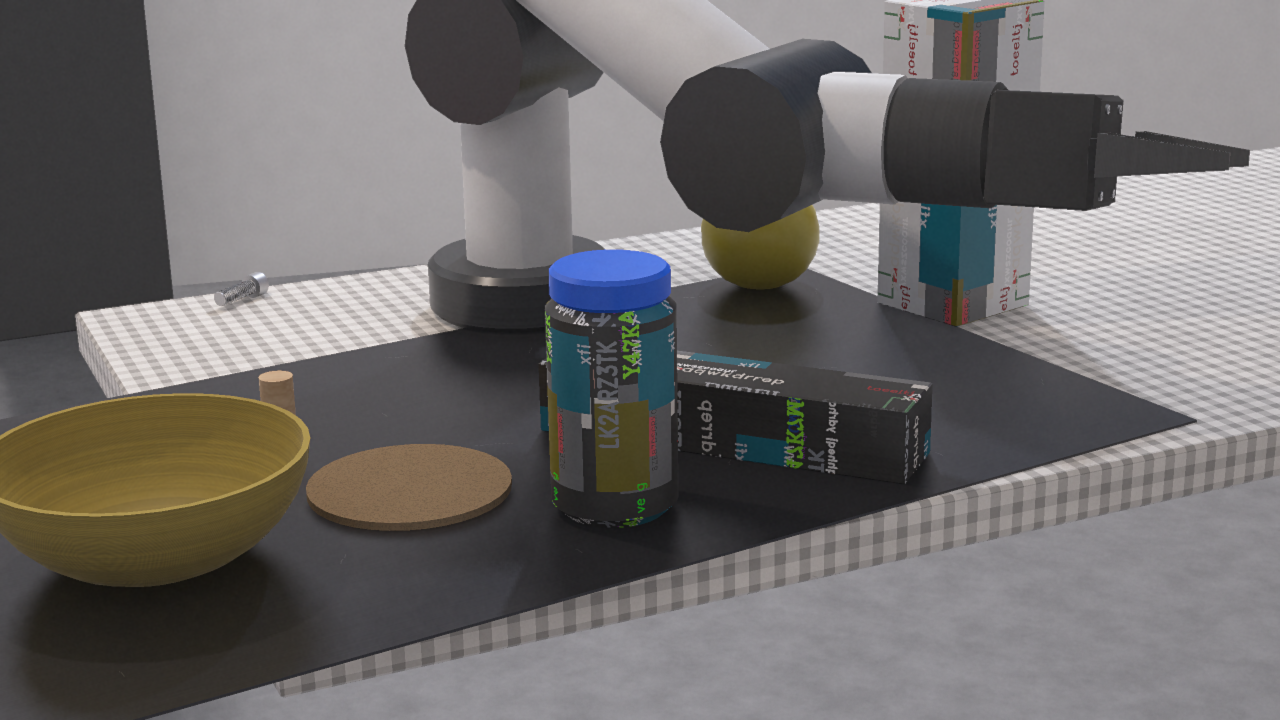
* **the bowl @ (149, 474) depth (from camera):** 0.93 m.
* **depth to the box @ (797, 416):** 0.96 m.
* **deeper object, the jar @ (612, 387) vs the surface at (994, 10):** The surface at (994, 10).
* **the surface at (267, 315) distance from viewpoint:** 1.23 m.
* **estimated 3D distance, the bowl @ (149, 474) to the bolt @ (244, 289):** 0.34 m.
